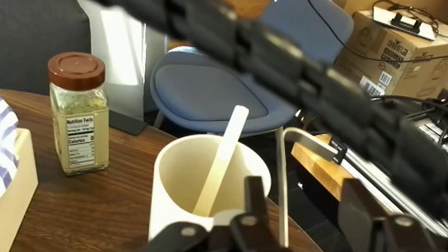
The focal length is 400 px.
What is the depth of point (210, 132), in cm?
167.5
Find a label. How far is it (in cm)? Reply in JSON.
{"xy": [81, 123], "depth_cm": 34.8}
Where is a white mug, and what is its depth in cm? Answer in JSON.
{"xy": [186, 157], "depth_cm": 29.8}
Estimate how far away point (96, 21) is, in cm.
145.1
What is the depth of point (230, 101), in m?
1.732
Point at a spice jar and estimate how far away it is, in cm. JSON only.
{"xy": [76, 68], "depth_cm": 33.0}
